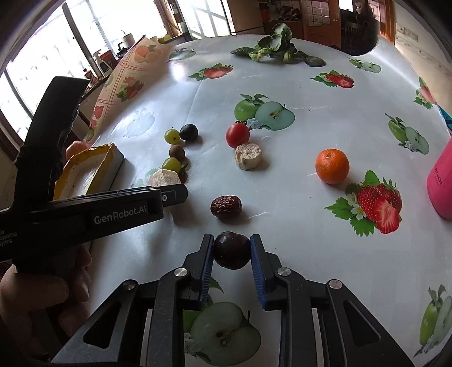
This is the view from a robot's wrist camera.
The cherry tomato at <237, 134> doesn't move. Which way, right or left, does the tangerine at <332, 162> need to travel in the image to reach it? -> left
Quick check: is the cherry tomato at <237, 134> too wide for fingers that open to 50 millimeters? Write 1 for yes and 0 for no. -> 0
